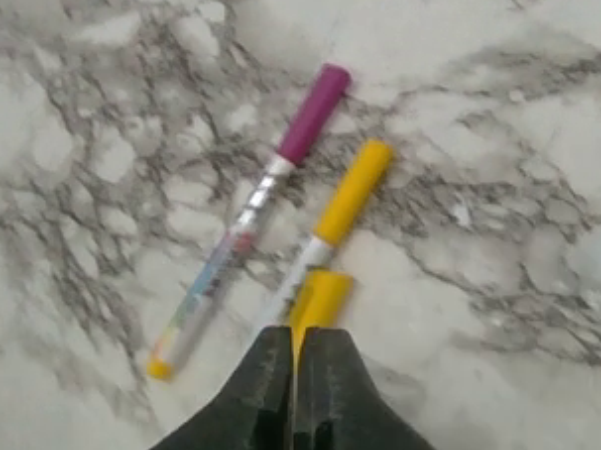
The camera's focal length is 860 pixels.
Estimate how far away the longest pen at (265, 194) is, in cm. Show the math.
Physical size ≈ 14.1 cm
Edge pixels: (153, 378), (342, 68)
Apparent size = sqrt((342 - 153)^2 + (378 - 68)^2) = 363 px
Depth = focal length * physical size / apparent size = 860 * 14.1 / 363 = 33.4 cm
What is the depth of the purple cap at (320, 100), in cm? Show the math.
Physical size ≈ 4.0 cm
Edge pixels: (289, 158), (339, 68)
Apparent size = sqrt((339 - 289)^2 + (158 - 68)^2) = 103 px
Depth = focal length * physical size / apparent size = 860 * 4.0 / 103 = 33.4 cm
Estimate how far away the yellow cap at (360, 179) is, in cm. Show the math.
Physical size ≈ 4.1 cm
Edge pixels: (324, 241), (381, 144)
Apparent size = sqrt((381 - 324)^2 + (241 - 144)^2) = 113 px
Depth = focal length * physical size / apparent size = 860 * 4.1 / 113 = 31.2 cm
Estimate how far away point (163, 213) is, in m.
0.368
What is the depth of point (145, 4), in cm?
41.4
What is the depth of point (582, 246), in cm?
28.1
